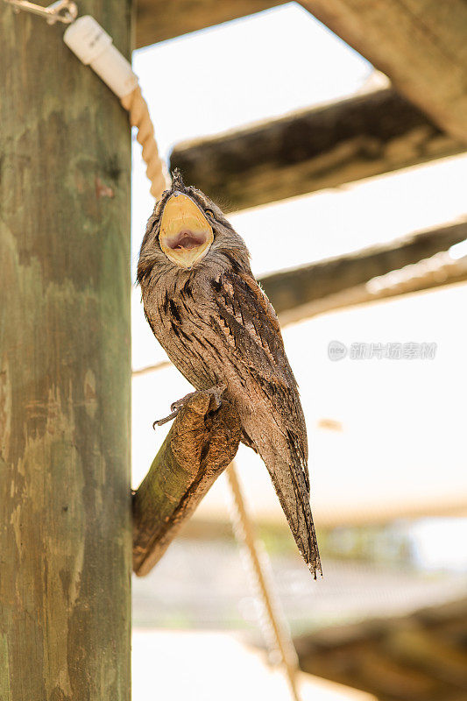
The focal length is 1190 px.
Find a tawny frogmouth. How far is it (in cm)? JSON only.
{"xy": [229, 340], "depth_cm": 118.2}
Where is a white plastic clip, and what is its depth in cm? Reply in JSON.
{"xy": [101, 54], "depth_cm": 135.1}
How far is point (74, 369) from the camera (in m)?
1.275
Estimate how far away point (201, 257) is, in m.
1.171
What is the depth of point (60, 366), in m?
1.268
